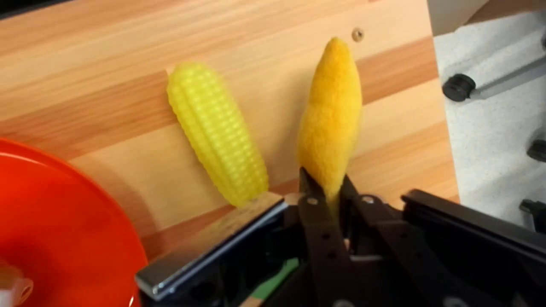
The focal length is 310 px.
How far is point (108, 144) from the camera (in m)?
0.183
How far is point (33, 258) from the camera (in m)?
0.182
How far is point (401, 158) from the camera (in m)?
0.221
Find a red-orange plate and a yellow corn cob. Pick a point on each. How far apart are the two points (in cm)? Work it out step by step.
Red-orange plate: pixel (71, 242), depth: about 18.5 cm
Yellow corn cob: pixel (201, 101), depth: about 16.3 cm
Offset across the image: about 11.4 cm
Depth offset = 18.5 - 16.3 = 2.2 cm
Distance = sqrt(offset across the image^2 + depth offset^2) = sqrt(11.4^2 + 2.2^2) = 11.6 cm
